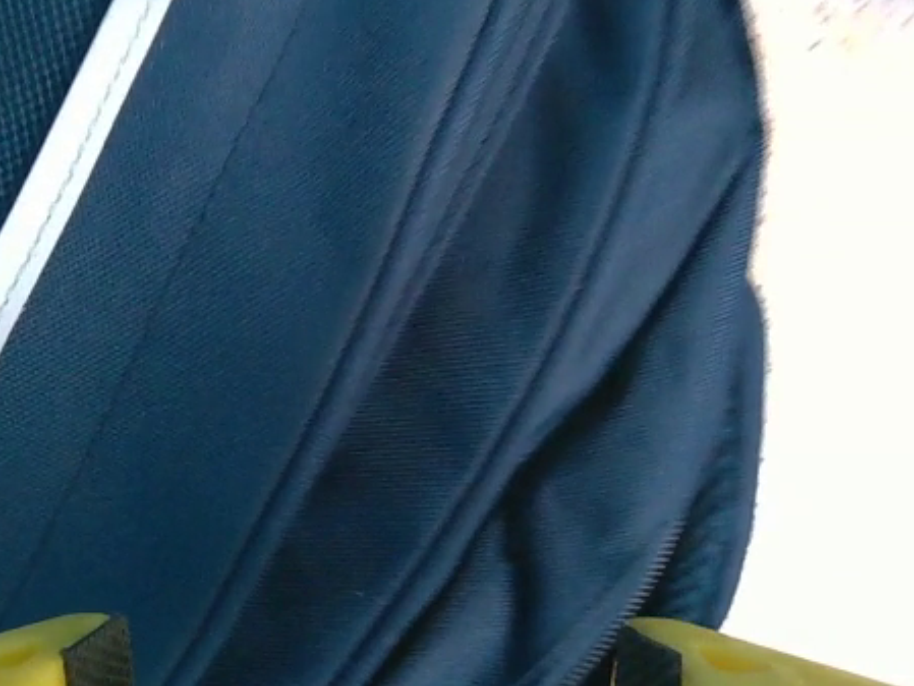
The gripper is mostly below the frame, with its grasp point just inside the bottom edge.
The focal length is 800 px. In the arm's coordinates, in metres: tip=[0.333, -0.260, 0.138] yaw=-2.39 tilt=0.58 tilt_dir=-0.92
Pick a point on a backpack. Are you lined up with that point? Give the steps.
Backpack: pixel (318, 288)
Going straight down, the gripper lands at: (352, 588)
Offset right in the picture ~ -0.006 m
Offset up in the picture ~ 0.051 m
Picture right, in the arm's axes = (cos(yaw), sin(yaw)) = (cos(-2.39), sin(-2.39)) = (-0.731, -0.683)
Picture up, in the arm's axes = (-sin(yaw), cos(yaw)) = (0.683, -0.731)
Move = offset right * picture right + offset up * picture up = -0.006 * (-0.731, -0.683) + 0.051 * (0.683, -0.731) = (0.039, -0.033) m
New position = tip + move = (0.333, -0.260) + (0.039, -0.033) = (0.372, -0.293) m
Distance to move = sqrt(0.039**2 + (-0.033)**2) = 0.051 m
Lined up (within 0.02 m)? 0.051 >= 0.02, so no
